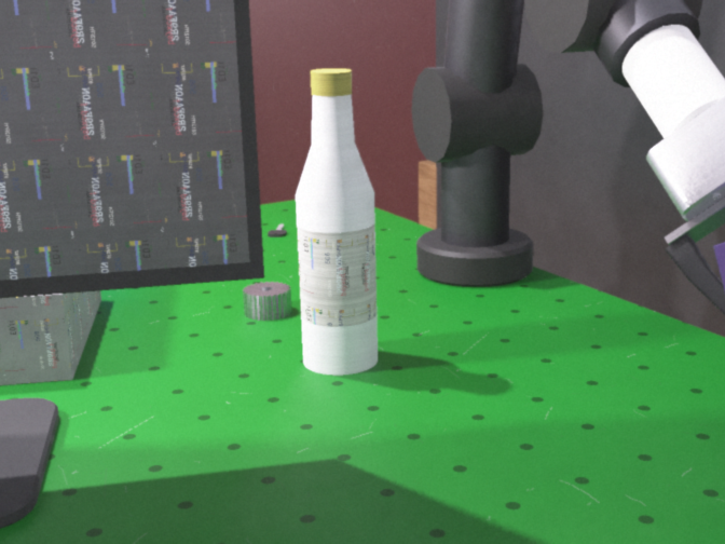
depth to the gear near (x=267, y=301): 89.1 centimeters
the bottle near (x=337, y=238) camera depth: 74.0 centimeters
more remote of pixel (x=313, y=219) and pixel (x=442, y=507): pixel (x=313, y=219)
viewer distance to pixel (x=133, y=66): 58.7 centimeters
